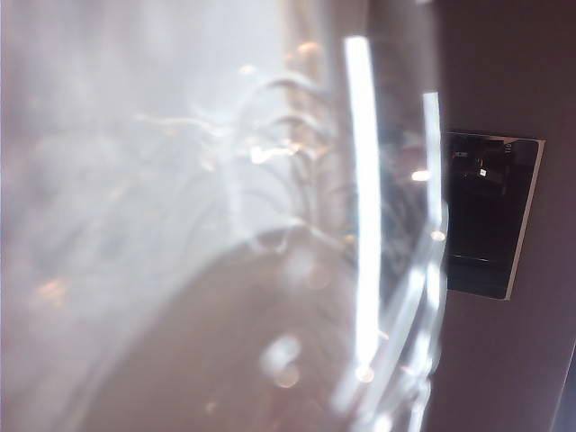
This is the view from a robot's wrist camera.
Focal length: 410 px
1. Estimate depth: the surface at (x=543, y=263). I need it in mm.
Maybe 493 mm.
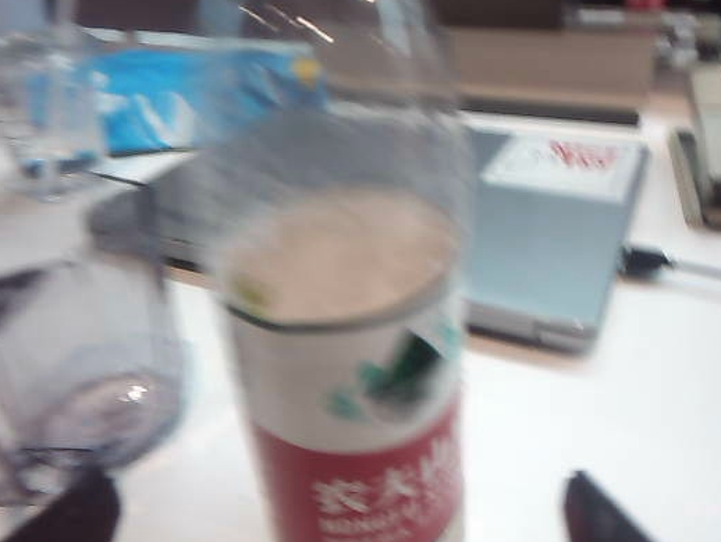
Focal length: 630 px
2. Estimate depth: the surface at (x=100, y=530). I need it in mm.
Maybe 102 mm.
